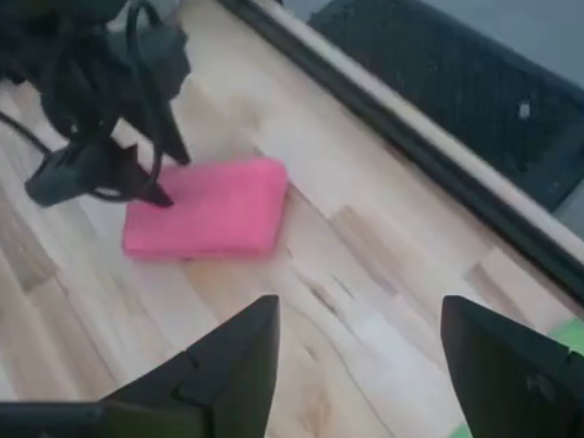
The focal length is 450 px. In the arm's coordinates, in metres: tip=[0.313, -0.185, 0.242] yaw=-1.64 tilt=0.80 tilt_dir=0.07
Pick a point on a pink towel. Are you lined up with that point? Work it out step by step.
Pink towel: pixel (221, 223)
Spot straight below the gripper: (377, 399)
Gap right in the picture ≈ -0.129 m
Gap up in the picture ≈ 0.144 m
Picture right, in the arm's axes = (cos(yaw), sin(yaw)) = (cos(-1.64), sin(-1.64)) = (-0.069, -0.998)
Picture up, in the arm's axes = (-sin(yaw), cos(yaw)) = (0.998, -0.069)
Move = gap right · picture right + gap up · picture up = -0.129 · (-0.069, -0.998) + 0.144 · (0.998, -0.069) = (0.153, 0.119) m
New position = tip + move = (0.313, -0.185) + (0.153, 0.119) = (0.466, -0.066) m
Distance to move = √(0.153² + 0.119²) = 0.194 m
Lined up (within 0.02 m)? 0.194 ≥ 0.02, so no
